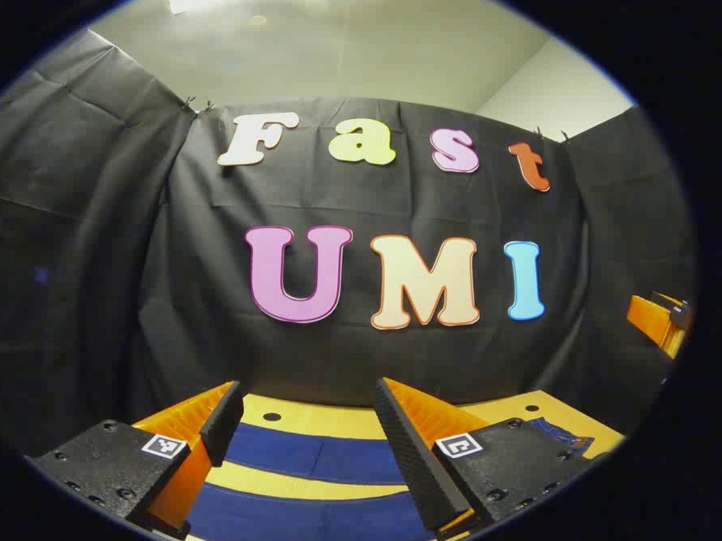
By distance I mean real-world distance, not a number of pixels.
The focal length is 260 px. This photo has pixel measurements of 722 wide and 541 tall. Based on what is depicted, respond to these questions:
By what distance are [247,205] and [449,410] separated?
824 mm

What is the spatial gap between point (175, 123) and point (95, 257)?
2.439ft

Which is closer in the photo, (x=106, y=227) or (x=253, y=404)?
(x=106, y=227)

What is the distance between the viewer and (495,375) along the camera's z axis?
2.631ft

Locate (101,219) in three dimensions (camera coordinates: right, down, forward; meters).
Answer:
(-0.758, -0.185, 0.457)

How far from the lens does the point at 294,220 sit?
75.7 cm

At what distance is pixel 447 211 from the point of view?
2.723ft

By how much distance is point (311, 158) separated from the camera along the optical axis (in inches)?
30.76

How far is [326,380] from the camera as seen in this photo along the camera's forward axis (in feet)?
2.484

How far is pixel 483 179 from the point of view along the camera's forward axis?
0.876m

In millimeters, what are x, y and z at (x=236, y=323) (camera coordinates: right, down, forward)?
(-384, 191, 719)

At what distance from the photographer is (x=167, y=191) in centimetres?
71.8

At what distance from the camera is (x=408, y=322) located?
769 millimetres

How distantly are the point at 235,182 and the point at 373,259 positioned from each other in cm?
54.2

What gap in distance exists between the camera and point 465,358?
785mm

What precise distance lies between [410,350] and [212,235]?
2.475ft

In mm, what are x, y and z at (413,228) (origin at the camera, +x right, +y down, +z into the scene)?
(171, -151, 808)

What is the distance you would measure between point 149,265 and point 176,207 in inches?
10.25

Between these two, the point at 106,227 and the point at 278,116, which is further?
the point at 278,116

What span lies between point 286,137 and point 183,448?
3.194 feet
